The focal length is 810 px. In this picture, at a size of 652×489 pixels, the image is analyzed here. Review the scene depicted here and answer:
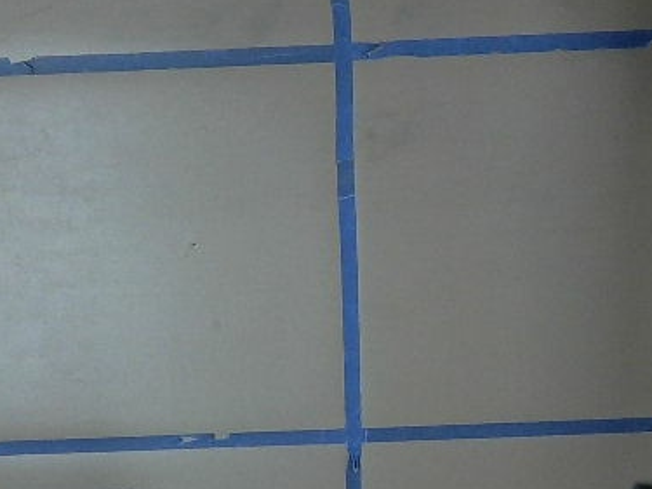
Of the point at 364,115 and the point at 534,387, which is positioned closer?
the point at 364,115

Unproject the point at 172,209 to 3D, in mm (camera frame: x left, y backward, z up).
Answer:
(91, -479, 21)

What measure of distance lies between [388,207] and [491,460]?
7.06 inches

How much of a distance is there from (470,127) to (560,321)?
0.133m

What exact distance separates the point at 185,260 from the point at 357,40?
165mm

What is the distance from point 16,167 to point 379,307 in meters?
0.231

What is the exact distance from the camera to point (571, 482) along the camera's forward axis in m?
0.529

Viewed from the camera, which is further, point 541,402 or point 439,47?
point 541,402

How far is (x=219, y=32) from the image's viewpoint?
0.452m

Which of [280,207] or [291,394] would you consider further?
[291,394]

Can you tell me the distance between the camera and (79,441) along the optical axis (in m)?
0.520

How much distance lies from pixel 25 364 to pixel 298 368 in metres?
0.170

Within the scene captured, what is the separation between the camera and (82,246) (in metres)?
0.485

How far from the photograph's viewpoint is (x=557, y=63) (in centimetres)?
45.8

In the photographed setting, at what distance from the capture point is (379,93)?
46.2 centimetres

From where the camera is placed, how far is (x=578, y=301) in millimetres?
496

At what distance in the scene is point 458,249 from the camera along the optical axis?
48.7cm

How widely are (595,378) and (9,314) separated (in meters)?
0.365

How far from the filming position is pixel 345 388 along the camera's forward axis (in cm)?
51.1

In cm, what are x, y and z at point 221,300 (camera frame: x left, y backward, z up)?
(6.4, -49.5, -3.4)

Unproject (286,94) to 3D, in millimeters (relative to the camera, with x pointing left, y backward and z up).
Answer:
(23, -462, 86)
